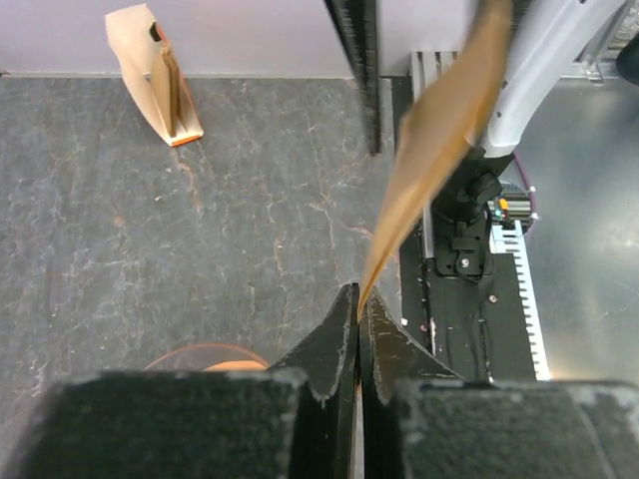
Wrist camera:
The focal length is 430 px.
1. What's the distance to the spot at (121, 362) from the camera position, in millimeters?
505 millimeters
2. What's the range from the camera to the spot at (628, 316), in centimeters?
47.4 centimeters
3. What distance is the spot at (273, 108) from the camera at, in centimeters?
67.4 centimeters
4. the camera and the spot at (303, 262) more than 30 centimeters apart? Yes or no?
yes
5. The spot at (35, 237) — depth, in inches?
23.4 inches
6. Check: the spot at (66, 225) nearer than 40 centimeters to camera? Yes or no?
no
